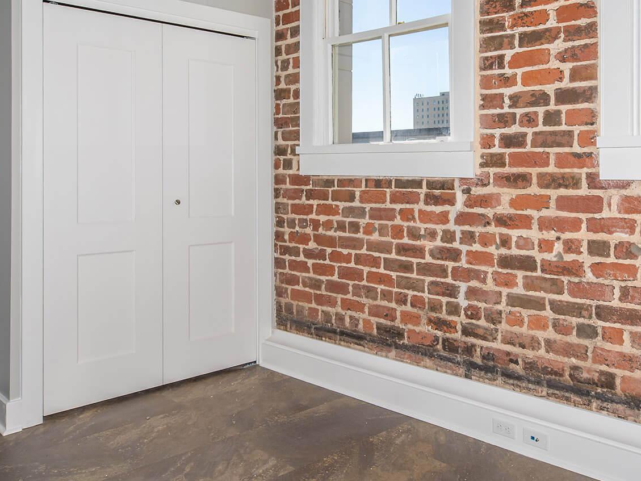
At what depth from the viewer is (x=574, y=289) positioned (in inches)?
106

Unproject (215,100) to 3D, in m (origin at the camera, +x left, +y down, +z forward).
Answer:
(0.62, -0.85, 3.91)

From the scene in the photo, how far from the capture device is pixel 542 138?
273 centimetres

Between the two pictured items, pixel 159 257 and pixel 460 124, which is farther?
pixel 159 257

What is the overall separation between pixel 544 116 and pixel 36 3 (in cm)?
246

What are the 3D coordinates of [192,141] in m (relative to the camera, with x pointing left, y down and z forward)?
(0.74, -0.59, 3.83)

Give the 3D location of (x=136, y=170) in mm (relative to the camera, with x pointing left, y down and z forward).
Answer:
(995, -394, 3605)

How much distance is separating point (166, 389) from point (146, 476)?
1.05 metres

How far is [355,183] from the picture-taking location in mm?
3652

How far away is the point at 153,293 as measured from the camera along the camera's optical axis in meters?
3.75

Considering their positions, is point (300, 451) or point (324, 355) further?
point (324, 355)

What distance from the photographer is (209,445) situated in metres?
3.08

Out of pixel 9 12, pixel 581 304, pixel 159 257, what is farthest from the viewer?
pixel 159 257

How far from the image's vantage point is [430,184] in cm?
324

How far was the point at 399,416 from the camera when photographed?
3.33 meters

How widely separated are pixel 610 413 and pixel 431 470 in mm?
776

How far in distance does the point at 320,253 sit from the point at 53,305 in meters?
1.46

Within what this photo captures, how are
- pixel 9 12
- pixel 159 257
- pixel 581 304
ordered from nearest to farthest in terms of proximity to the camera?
pixel 581 304 → pixel 9 12 → pixel 159 257

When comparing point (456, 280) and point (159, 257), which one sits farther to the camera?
point (159, 257)

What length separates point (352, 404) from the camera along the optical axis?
11.6 ft

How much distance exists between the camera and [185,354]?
3925 mm

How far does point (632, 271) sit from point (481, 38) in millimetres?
1236

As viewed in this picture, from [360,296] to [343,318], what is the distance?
0.68 feet
